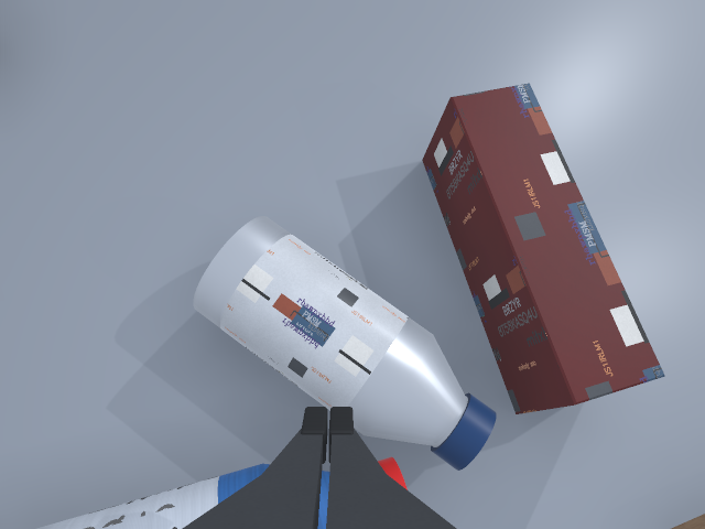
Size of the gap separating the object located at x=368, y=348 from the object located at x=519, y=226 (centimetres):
2.1 centimetres
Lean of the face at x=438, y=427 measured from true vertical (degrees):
51 deg
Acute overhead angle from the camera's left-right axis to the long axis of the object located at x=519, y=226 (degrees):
74 deg
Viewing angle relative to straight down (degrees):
21 deg
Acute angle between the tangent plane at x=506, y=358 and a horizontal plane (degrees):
90 deg
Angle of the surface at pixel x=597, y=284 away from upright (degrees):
90 deg
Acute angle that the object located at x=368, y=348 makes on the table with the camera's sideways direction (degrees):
35 deg
